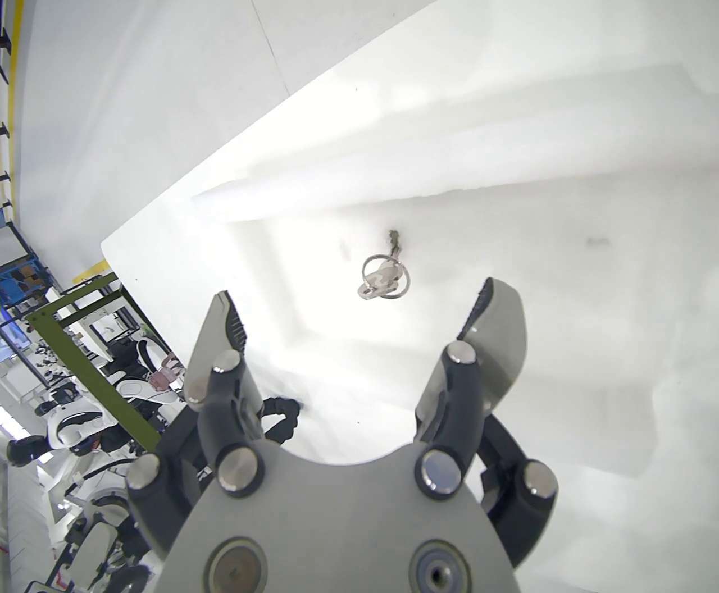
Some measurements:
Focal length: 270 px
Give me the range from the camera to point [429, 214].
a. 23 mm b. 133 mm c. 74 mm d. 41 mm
b. 133 mm
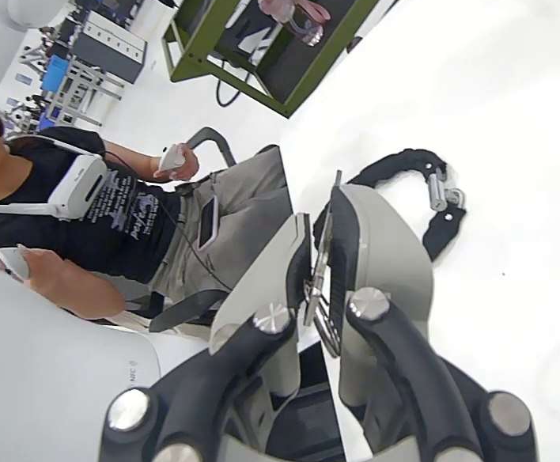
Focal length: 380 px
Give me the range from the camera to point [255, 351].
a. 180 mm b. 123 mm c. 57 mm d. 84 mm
d. 84 mm
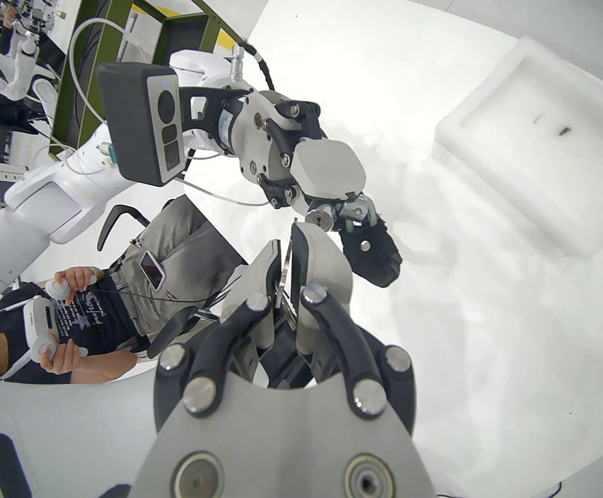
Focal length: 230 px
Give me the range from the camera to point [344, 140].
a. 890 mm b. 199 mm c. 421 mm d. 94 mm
c. 421 mm
